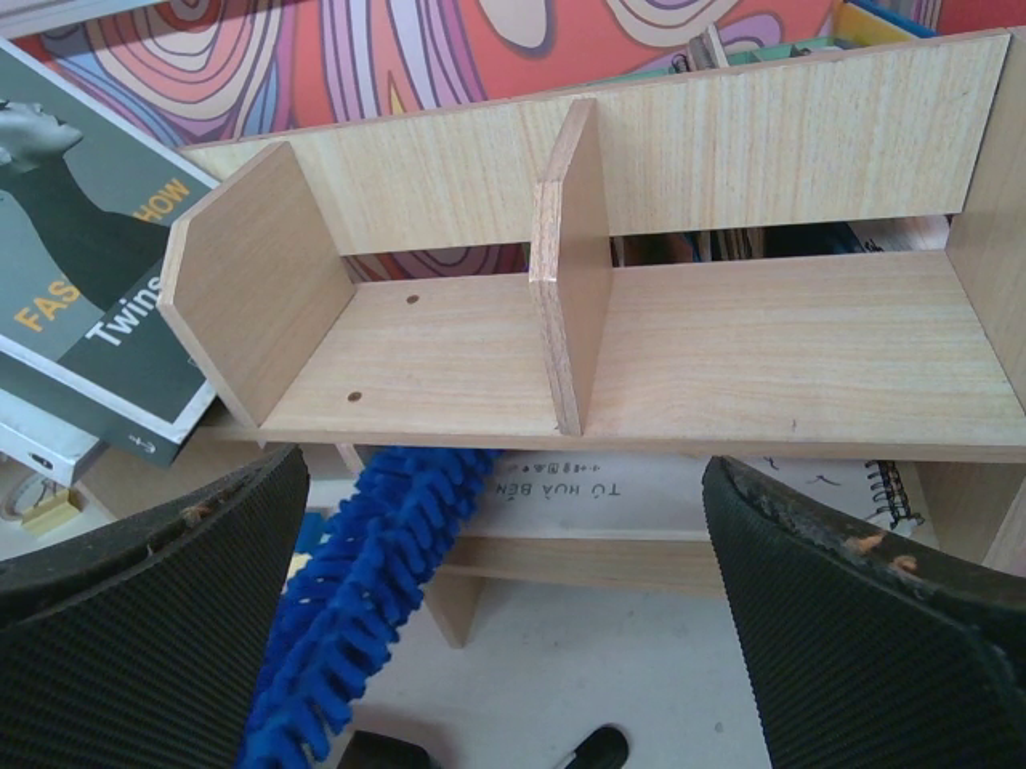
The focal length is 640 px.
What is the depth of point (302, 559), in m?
0.585
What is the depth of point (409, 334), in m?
0.398
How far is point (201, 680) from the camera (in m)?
0.100
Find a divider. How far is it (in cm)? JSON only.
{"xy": [571, 265], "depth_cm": 27.2}
